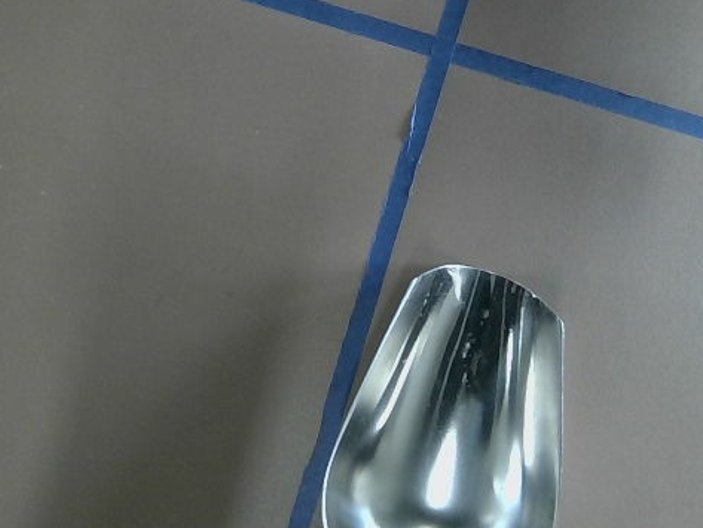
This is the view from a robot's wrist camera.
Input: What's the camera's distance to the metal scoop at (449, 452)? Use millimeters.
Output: 303 mm
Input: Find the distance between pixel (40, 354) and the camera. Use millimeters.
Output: 326 mm
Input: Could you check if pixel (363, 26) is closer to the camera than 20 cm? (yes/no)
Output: no
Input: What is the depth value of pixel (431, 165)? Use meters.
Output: 0.319 m
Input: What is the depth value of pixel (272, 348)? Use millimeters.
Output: 324 mm
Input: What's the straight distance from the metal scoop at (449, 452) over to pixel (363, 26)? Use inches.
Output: 7.8 in
